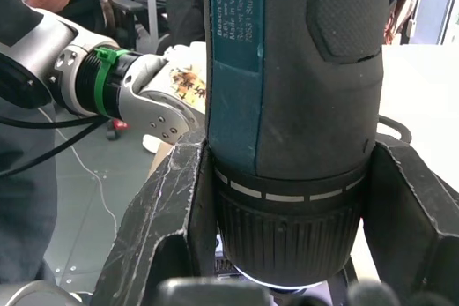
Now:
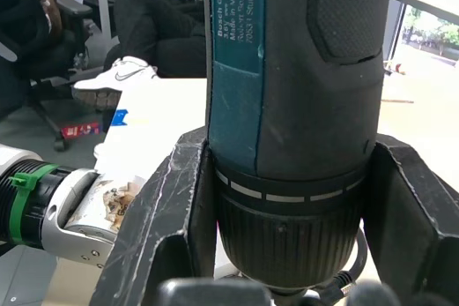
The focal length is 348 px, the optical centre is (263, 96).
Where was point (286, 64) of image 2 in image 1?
moved
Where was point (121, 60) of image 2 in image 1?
[172, 48]
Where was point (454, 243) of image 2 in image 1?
on the gripper
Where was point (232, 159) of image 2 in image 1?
on the gripper
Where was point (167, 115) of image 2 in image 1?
hidden
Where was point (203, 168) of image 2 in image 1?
on the gripper
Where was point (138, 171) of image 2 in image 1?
hidden
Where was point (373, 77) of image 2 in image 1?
on the gripper
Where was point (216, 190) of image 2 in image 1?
on the gripper
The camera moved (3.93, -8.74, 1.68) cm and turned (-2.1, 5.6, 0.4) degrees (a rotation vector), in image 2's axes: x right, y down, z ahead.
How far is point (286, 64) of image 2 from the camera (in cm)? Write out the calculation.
In image 1: it moved, so can't triangulate
Depth ≈ 6.2 cm
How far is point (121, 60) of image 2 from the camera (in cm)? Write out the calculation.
In image 1: (172, 48)
Lens distortion: small
Without the rotation = (172, 48) rotated by (2.1, -5.6, -0.4) degrees = (134, 34)
Shift in y = 34 - 60 = -26 px
Pixels from centre = 34 - 96 = -62 px
Depth = (focal length × move down - pixels from centre × move ahead) / shift = (348 × (-8.74) - (-62) × 1.68) / (-26) = (-3041.52 - (-104.16)) / (-26) = -2937.36 / (-26) = 113.0 cm
